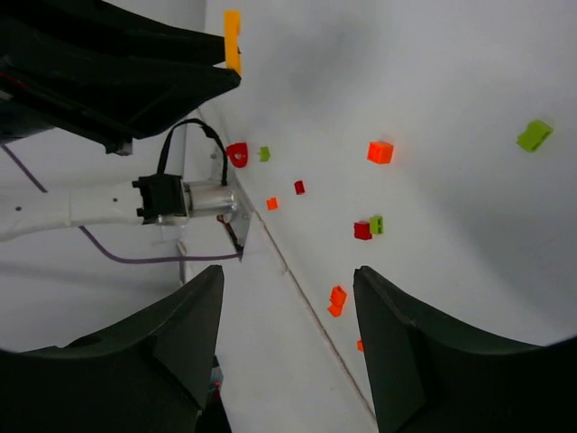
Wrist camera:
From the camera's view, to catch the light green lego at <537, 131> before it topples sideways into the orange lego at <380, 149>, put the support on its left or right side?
left

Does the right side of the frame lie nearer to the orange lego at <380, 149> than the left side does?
yes

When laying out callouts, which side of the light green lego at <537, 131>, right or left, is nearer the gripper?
left

